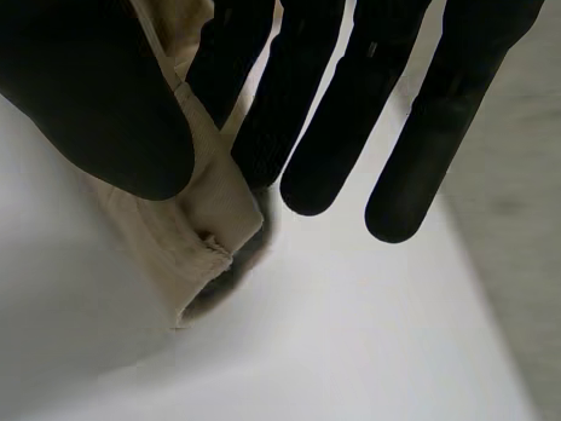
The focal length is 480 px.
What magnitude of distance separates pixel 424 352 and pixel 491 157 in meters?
0.327

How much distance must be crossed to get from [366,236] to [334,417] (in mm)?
174

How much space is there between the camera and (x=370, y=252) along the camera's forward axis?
0.411 meters

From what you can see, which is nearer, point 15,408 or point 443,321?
point 15,408

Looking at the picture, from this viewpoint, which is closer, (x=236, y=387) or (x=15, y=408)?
(x=15, y=408)

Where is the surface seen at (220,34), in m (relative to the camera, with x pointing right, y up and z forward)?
(-0.016, 0.047, 0.128)

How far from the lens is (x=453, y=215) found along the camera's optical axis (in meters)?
0.654

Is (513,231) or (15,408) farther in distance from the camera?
(513,231)

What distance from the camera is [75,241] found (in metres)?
0.202

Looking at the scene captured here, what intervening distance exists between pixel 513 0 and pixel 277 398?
8.37 inches

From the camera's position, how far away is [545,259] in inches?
23.16

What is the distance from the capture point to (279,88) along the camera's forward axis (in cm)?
13.4

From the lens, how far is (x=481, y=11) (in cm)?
11.2

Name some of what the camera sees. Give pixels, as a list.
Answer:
- tan cloth [192, 231]

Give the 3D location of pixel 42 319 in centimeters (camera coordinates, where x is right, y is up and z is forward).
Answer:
(-9.2, -4.2, 17.7)

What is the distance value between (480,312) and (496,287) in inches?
2.43

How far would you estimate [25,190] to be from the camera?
0.637 ft

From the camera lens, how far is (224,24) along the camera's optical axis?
12.7 cm
